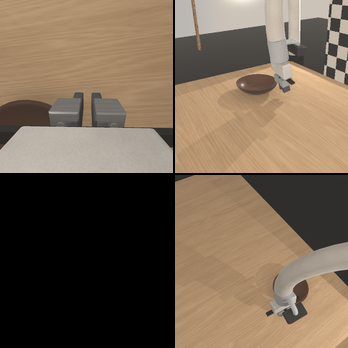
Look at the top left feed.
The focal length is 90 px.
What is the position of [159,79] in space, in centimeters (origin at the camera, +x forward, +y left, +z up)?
(12.4, -9.8, 0.9)

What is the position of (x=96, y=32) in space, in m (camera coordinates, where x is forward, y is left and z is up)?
(0.122, -0.013, 0.071)

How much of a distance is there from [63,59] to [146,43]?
0.112 m

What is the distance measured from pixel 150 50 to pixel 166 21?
38 millimetres

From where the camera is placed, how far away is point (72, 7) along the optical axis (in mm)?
120

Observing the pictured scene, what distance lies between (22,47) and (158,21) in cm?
18.3

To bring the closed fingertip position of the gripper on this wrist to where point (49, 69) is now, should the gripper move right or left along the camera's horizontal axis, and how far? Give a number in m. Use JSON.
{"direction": "left", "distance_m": 0.054}

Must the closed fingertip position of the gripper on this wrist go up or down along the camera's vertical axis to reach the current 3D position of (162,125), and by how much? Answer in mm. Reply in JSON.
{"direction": "down", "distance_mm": 38}

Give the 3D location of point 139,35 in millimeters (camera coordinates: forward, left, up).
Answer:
(119, -68, 66)

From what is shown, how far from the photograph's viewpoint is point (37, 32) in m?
0.127

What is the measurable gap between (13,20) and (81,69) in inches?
4.54

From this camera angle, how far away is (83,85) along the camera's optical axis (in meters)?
0.132

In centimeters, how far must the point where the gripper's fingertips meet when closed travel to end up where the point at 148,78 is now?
8.8

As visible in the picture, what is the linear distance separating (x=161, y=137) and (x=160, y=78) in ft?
0.302

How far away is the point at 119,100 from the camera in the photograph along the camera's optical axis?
0.431 feet

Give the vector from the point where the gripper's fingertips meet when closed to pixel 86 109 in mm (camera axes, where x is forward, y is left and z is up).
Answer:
(22, 0, -16)

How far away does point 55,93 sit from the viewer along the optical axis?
137 mm

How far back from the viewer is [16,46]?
0.432ft

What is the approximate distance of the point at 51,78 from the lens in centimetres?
13.4

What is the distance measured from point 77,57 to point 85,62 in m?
0.012

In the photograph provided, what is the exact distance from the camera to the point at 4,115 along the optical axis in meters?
0.124

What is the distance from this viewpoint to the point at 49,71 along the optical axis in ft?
0.437
